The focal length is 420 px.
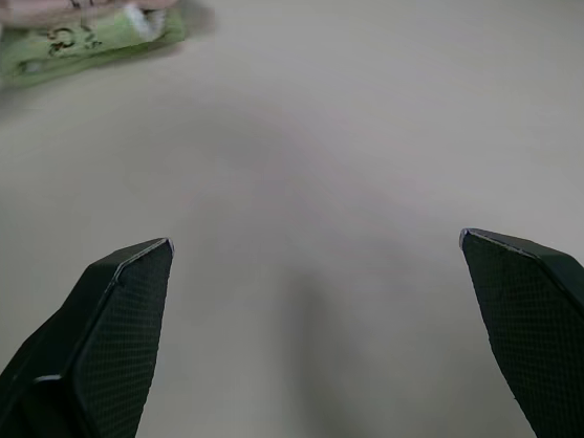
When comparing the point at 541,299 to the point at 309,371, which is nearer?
the point at 541,299

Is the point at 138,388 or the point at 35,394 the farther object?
the point at 138,388

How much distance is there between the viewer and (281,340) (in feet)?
0.506

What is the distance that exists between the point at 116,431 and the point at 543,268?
3.02 inches

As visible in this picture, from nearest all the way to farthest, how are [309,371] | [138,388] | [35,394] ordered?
1. [35,394]
2. [138,388]
3. [309,371]

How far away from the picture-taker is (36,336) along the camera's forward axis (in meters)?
0.059

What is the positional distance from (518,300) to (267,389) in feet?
0.303

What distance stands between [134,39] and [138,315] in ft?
1.193

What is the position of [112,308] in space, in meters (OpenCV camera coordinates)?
(-0.029, 0.015, 0.065)

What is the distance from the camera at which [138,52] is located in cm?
38.8

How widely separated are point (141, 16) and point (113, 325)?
379 millimetres

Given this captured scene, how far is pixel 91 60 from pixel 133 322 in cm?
37.8

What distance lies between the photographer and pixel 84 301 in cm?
6.4

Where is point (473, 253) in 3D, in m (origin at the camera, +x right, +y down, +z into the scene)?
(0.042, 0.008, 0.097)

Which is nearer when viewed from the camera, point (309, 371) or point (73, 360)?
point (73, 360)

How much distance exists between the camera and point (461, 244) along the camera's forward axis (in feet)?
0.336

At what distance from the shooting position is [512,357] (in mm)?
80

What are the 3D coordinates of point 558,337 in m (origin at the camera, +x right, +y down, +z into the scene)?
(0.043, 0.019, 0.068)

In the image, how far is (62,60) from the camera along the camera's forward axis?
1.197ft

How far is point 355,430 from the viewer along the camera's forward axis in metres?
0.126

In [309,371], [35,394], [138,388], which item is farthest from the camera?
[309,371]

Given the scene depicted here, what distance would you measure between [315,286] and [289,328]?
20 millimetres

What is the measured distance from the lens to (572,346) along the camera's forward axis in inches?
2.55
